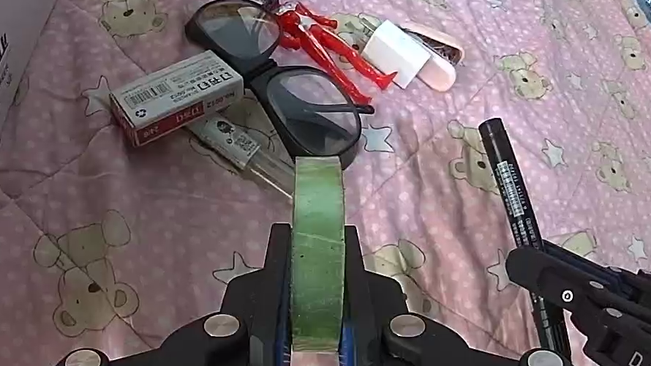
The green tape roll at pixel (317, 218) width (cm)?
1.0
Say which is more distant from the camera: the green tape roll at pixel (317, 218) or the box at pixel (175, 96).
box
